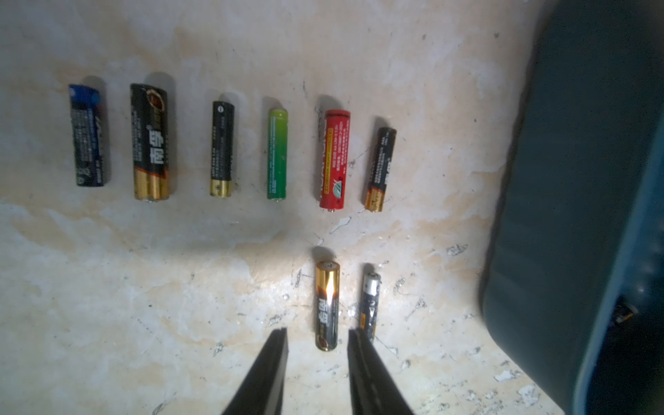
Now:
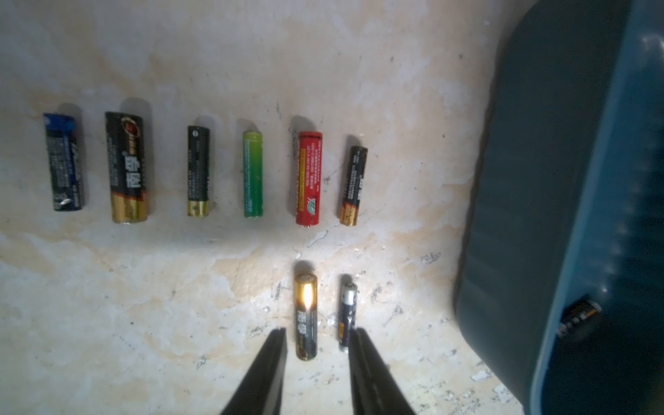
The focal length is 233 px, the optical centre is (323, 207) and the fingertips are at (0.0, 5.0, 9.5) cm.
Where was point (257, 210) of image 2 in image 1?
[281, 192]
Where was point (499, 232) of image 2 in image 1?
[537, 220]
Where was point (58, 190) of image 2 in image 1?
[81, 165]
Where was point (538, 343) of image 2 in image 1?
[584, 342]
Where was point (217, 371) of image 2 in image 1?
[233, 359]
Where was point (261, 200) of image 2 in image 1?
[285, 182]
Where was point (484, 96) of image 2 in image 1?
[519, 79]
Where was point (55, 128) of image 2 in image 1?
[79, 100]
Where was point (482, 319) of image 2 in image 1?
[516, 313]
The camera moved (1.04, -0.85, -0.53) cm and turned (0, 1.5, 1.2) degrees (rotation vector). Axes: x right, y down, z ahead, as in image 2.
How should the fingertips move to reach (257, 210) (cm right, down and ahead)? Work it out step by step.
Same point in image 1: (281, 192)
Lens distortion: small
Corrected for the turn = (281, 192) rotated by (0, -1.5, -1.2) degrees = (274, 193)
Parallax in x = 274 - 257 = 17 px
Pixels from centre = 274 - 323 = -49 px
Depth = (focal length · move right - pixels from centre · move ahead) / parallax = (233 · 1.04 - (-49) · (-0.53)) / 17 = (242.32 - 25.97) / 17 = 216.35 / 17 = 12.7 cm
Right of the camera = (x - centre x) · depth / focal length = (257 - 323) · 12.7 / 233 = -3.6 cm
Down from the camera = (y - centre y) · depth / focal length = (210 - 207) · 12.7 / 233 = 0.2 cm
Offset = (right, down, depth) - fingertips = (-3.6, 0.2, 12.7) - (0.0, 5.0, 9.5) = (-3.6, -4.8, 3.2) cm
Between the fingers? no
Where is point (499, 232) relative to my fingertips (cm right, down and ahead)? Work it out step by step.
Same point in image 1: (537, 220)
Lens distortion: small
Corrected for the turn = (537, 220) rotated by (0, -1.5, -1.2) degrees = (526, 215)
Parallax in x = 526 - 499 = 27 px
Pixels from centre = 526 - 323 = 203 px
Depth = (focal length · move right - pixels from centre · move ahead) / parallax = (233 · 1.04 - 203 · (-0.53)) / 27 = (242.32 - (-107.59)) / 27 = 349.91 / 27 = 13.0 cm
Right of the camera = (x - centre x) · depth / focal length = (499 - 323) · 13.0 / 233 = 9.8 cm
Down from the camera = (y - centre y) · depth / focal length = (232 - 207) · 13.0 / 233 = 1.4 cm
Offset = (right, down, depth) - fingertips = (9.8, 1.4, 13.0) - (0.0, 5.0, 9.5) = (9.8, -3.6, 3.5) cm
Between the fingers? no
